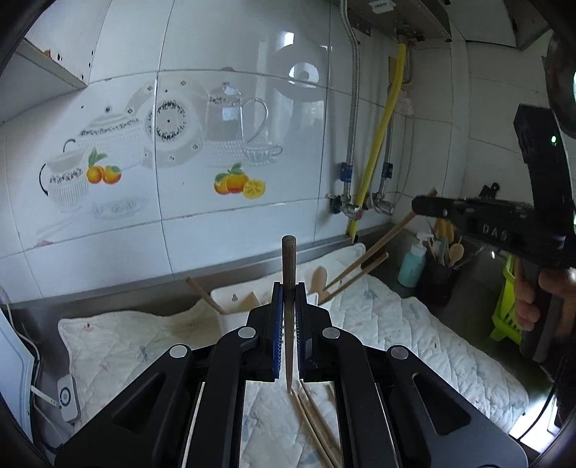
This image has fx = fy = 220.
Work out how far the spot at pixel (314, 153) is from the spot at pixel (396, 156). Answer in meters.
approx 0.316 m
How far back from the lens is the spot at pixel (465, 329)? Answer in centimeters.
About 38.4 cm from the camera.
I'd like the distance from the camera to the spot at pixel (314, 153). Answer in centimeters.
Around 44.2 cm.
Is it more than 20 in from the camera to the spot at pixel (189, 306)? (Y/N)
N
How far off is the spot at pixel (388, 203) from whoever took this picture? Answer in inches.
That's 20.8 in.
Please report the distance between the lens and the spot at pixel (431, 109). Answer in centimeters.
About 46.8 cm.
